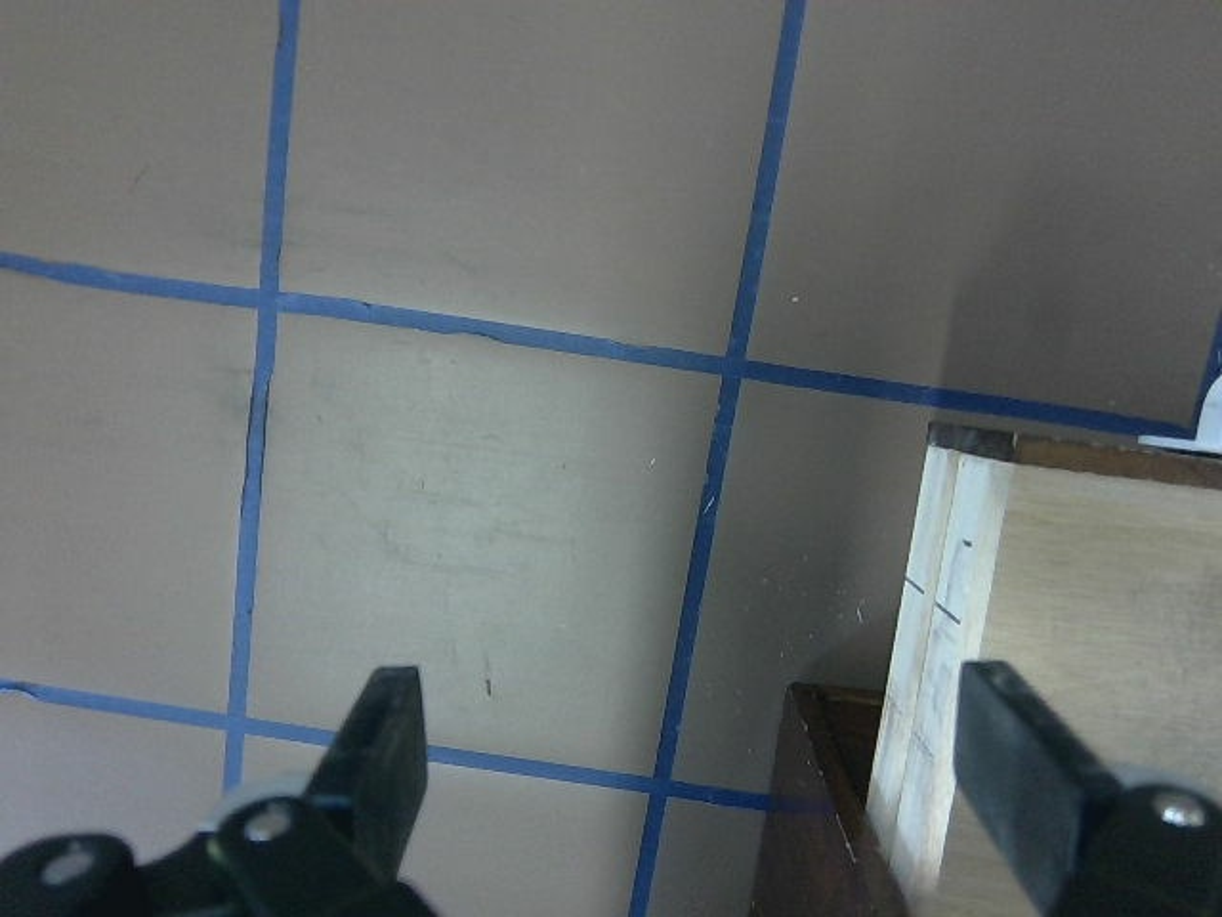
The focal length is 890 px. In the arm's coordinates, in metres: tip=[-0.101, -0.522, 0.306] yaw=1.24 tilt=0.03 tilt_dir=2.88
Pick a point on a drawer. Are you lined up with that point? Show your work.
Drawer: at (1072, 631)
Going straight down, the gripper lands at: (663, 429)
Error right in the picture ≈ 0.144 m
Error up in the picture ≈ -0.053 m
Picture right, in the arm's axes = (cos(yaw), sin(yaw)) = (cos(1.24), sin(1.24)) = (0.325, 0.946)
Picture up, in the arm's axes = (-sin(yaw), cos(yaw)) = (-0.946, 0.325)
Move = error right · picture right + error up · picture up = 0.144 · (0.325, 0.946) + (-0.053) · (-0.946, 0.325) = (0.097, 0.119) m
Target = tip + move = (-0.101, -0.522) + (0.097, 0.119) = (-0.004, -0.403) m
Length of the move = √(0.097² + 0.119²) = 0.154 m
Lined up (within 0.02 m)? 0.154 ≥ 0.02, so no
